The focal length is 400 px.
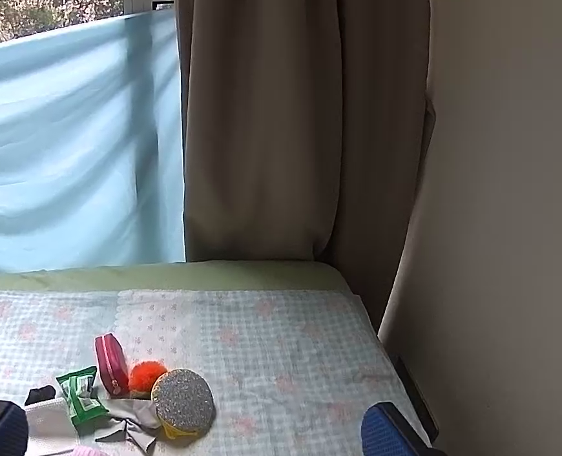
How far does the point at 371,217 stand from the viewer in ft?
3.245

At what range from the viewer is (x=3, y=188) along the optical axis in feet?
3.147

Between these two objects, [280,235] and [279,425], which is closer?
[279,425]

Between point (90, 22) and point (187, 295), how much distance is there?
759mm

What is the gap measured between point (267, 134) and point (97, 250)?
66.5cm

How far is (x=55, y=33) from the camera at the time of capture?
830 mm

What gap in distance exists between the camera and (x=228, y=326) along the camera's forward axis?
30.68 inches

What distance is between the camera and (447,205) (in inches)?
32.98

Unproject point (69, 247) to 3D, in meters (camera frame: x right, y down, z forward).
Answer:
(-0.647, 0.047, 1.100)

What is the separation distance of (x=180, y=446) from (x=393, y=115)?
0.808 metres

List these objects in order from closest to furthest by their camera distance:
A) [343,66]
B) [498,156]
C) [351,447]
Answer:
[351,447] < [498,156] < [343,66]

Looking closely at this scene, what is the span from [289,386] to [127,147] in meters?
0.763

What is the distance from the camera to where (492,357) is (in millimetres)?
667

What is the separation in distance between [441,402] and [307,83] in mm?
756

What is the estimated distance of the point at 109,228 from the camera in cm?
111.5

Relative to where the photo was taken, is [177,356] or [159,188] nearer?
[177,356]

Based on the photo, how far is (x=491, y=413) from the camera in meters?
0.638

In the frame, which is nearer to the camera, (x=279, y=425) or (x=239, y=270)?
(x=279, y=425)

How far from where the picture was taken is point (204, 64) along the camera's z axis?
0.776 metres

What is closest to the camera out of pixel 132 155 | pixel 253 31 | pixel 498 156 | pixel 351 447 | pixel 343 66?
pixel 351 447

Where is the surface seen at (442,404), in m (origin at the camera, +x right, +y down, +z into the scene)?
(0.393, 0.379, 0.797)

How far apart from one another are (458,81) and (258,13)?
0.434 m

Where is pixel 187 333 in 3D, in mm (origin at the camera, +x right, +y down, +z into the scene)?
(-183, 208, 749)
